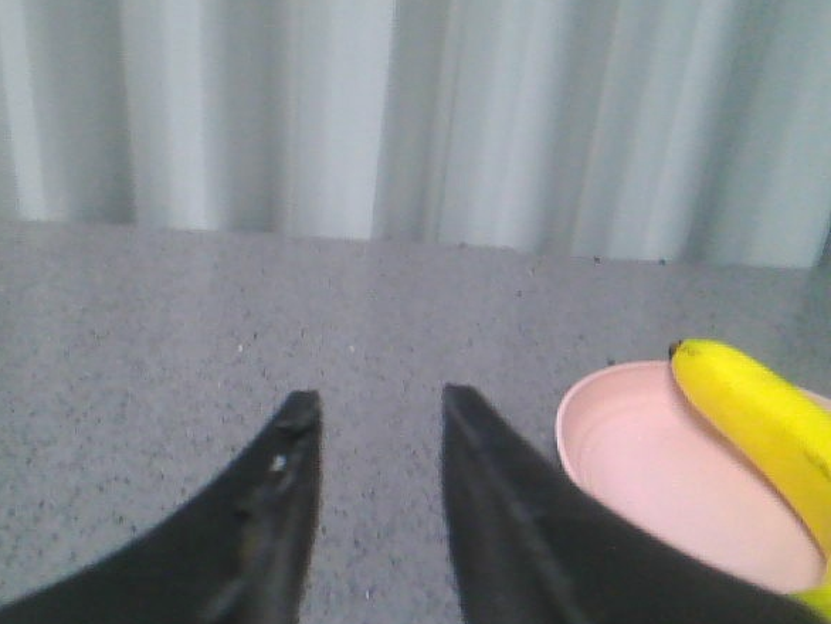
Operator: Hand placement for shoving the banana at 756,407 toward the gripper: left or right side of it, from the camera's view?
A) right
B) left
Robot: A) right
Operator: Which way should the wrist camera pan, left or right, to push the bowl at 637,448 out of the image soonest?
A) left
B) right
Robot: A) left
Operator: From the camera's perspective, should a hand pushing the banana at 756,407 sideways toward the gripper start on its right or left side?
A) right
B) left
Robot: A) right
